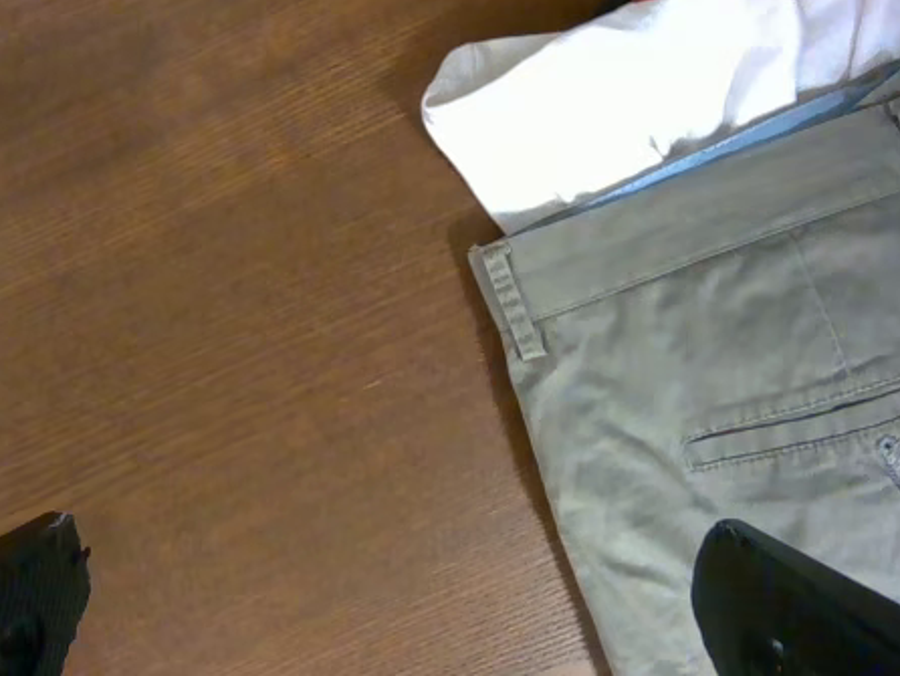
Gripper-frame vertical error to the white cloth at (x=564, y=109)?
3.5 cm up.
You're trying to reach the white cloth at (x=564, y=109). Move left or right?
Right.
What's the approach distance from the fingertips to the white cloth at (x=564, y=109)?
20.7 cm.
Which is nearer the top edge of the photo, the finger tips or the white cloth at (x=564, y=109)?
The white cloth at (x=564, y=109).
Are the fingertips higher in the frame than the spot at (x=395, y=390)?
No.
